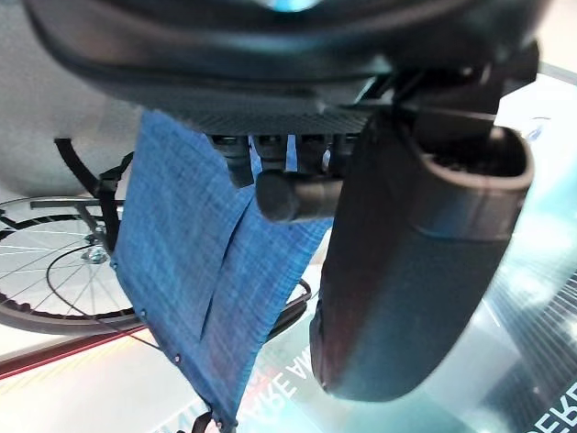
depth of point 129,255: 48.9 cm
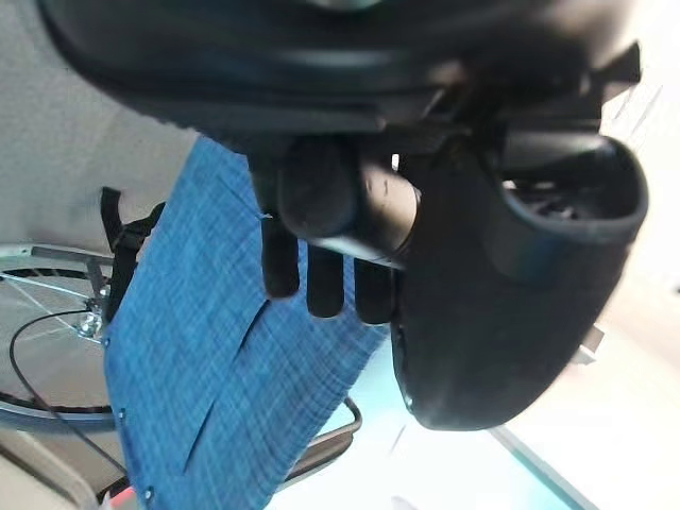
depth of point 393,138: 6.2 cm
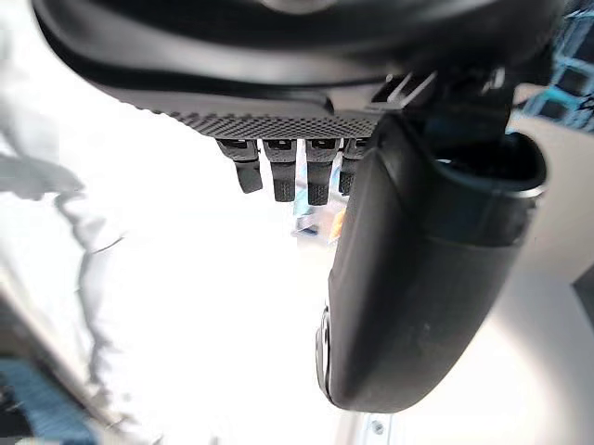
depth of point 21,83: 24.7 cm
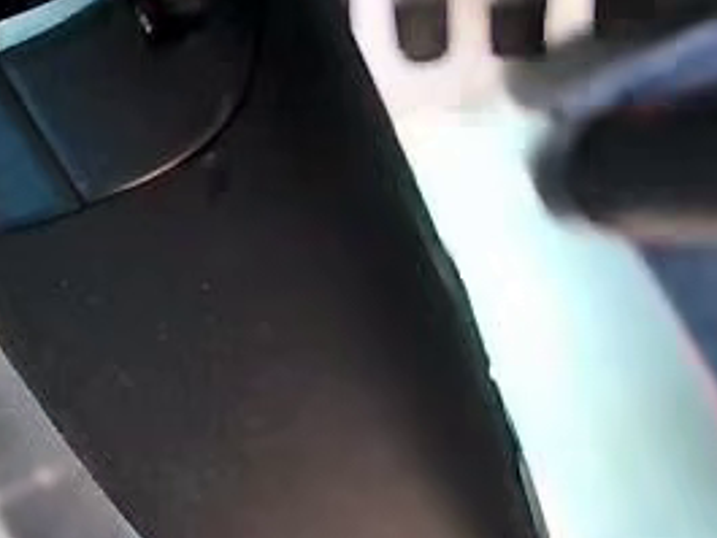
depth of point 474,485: 8.6 cm
